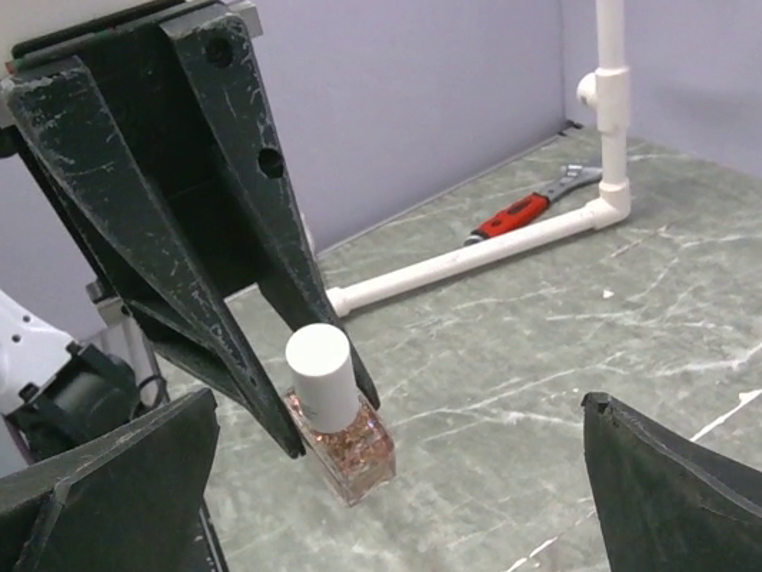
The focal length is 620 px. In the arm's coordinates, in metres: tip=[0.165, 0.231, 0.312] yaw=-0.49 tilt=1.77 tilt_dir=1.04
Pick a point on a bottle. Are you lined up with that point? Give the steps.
Bottle: pixel (352, 449)
Going straight down, the gripper lands: below the image
Error right in the image ≈ -0.019 m
Error up in the image ≈ 0.010 m
Image right, in the arm's axes = (cos(yaw), sin(yaw)) = (cos(-0.49), sin(-0.49)) = (0.882, -0.471)
Image up, in the arm's axes = (-sin(yaw), cos(yaw)) = (0.471, 0.882)
Move = error right × image right + error up × image up = -0.019 × (0.882, -0.471) + 0.010 × (0.471, 0.882) = (-0.012, 0.018) m
Target = tip + move = (0.165, 0.231) + (-0.012, 0.018) = (0.153, 0.249) m
Length of the move = √((-0.012)² + 0.018²) = 0.022 m
Lined up (within 0.02 m)? 0.022 ≥ 0.02, so no
